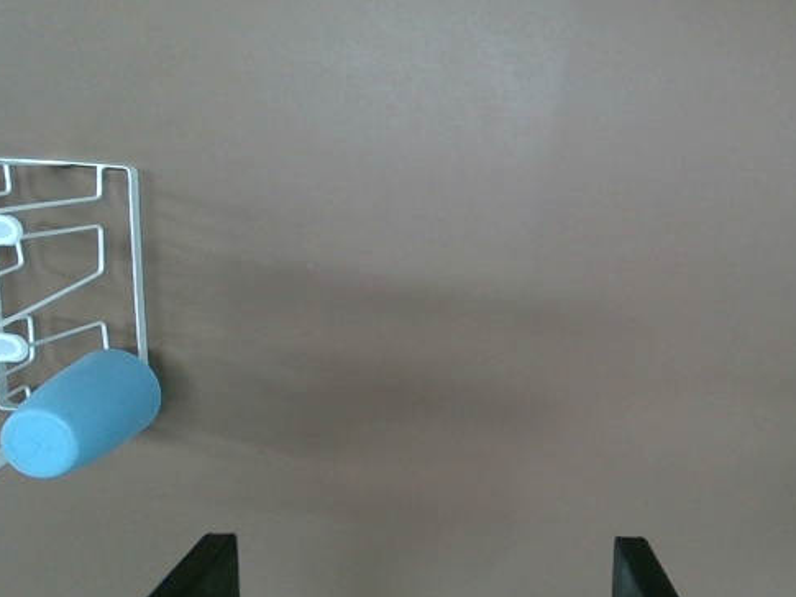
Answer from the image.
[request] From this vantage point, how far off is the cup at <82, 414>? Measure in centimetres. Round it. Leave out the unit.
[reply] 46
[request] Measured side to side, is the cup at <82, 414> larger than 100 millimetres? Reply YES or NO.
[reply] NO
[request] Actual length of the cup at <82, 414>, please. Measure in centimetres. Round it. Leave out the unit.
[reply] 13
